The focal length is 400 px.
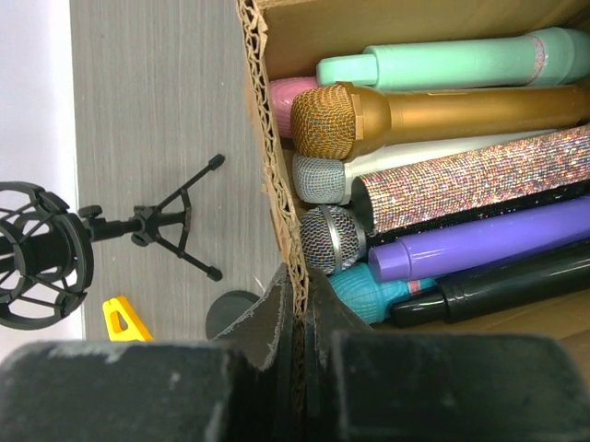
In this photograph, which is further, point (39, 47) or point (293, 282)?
point (39, 47)

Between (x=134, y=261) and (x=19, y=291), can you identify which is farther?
(x=134, y=261)

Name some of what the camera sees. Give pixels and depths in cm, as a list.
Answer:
- small black tripod stand [19, 254]: 24.3 cm

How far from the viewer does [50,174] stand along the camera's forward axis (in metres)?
0.615

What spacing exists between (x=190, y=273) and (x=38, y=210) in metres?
0.314

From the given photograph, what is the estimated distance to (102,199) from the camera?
61.0 cm

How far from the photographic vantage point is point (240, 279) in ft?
1.724

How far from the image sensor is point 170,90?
20.93 inches

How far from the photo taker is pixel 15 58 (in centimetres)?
55.3

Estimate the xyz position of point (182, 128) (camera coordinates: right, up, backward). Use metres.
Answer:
(-0.149, 0.122, -0.531)

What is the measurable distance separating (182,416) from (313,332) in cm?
5.6

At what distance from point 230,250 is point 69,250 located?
26.9 cm

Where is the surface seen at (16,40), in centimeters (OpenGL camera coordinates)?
(-37.9, 24.5, -55.2)

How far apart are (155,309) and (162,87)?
31.6 cm

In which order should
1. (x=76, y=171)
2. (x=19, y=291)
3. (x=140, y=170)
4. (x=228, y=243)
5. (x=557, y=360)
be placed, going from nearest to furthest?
(x=557, y=360) < (x=19, y=291) < (x=228, y=243) < (x=140, y=170) < (x=76, y=171)

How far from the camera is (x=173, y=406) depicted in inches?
1.22

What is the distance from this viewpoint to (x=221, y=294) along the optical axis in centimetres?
54.1

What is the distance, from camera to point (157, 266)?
583mm
